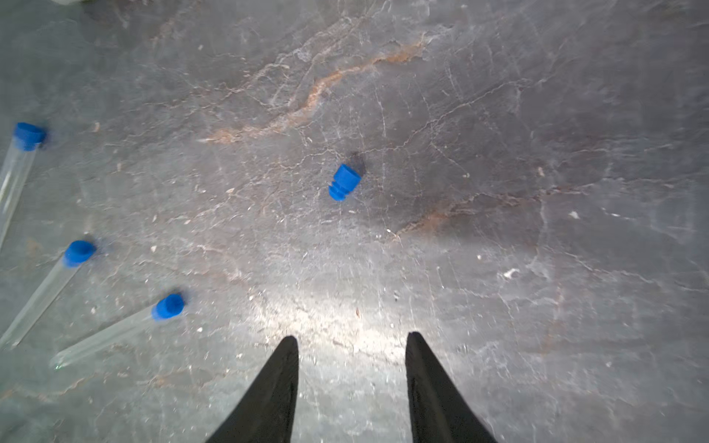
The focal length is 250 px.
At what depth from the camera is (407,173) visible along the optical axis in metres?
0.16

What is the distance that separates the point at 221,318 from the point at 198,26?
0.21m

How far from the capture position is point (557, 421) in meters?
0.15

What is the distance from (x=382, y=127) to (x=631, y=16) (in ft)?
0.47

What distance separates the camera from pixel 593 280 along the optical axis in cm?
14.6

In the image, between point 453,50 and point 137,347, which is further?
point 137,347

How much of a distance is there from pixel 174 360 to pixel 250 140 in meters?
0.19

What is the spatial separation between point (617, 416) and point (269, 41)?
0.32m

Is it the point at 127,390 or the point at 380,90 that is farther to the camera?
the point at 127,390

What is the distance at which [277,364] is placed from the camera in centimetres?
7.6

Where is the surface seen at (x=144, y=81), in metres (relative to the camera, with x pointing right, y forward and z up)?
(-0.168, 0.203, 0.102)

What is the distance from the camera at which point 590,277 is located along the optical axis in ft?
0.48

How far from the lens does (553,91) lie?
0.14 meters

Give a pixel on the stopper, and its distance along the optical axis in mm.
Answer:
[343, 182], 161 mm

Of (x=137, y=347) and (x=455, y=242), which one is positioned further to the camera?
(x=137, y=347)

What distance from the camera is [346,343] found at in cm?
18.1

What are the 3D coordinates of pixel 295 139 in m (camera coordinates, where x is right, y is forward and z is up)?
(-0.038, 0.179, 0.050)

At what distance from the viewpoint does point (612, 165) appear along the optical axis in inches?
5.53
